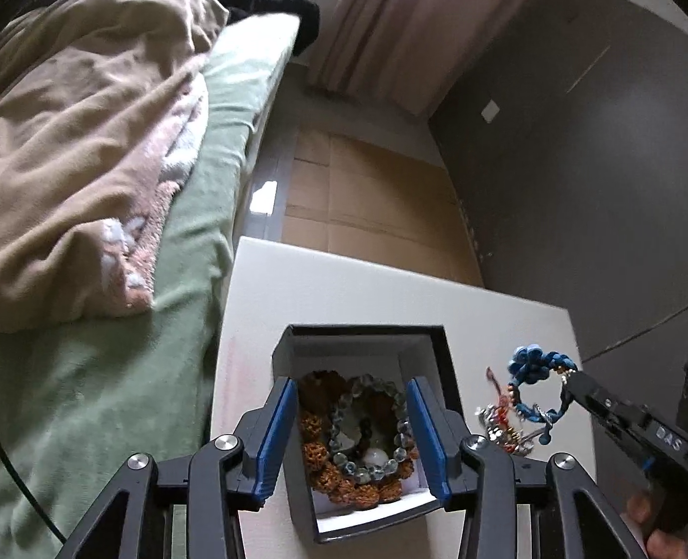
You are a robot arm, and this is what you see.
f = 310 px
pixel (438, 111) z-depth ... 1.391 m
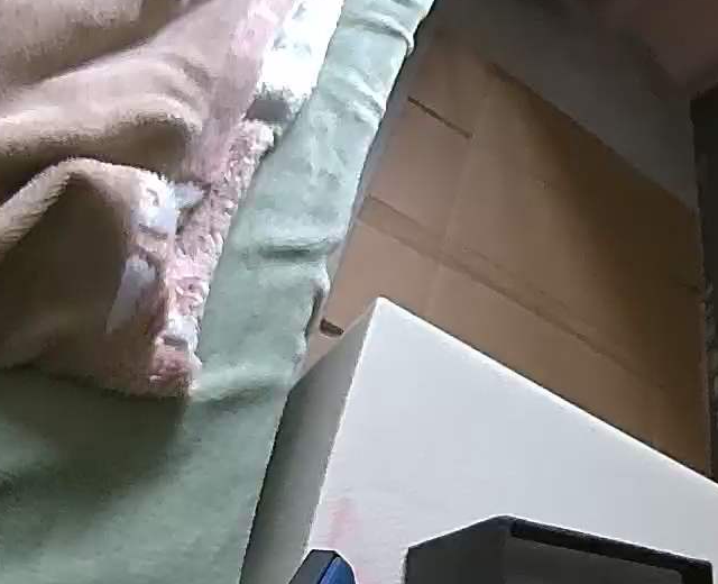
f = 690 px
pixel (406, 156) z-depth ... 0.996 m
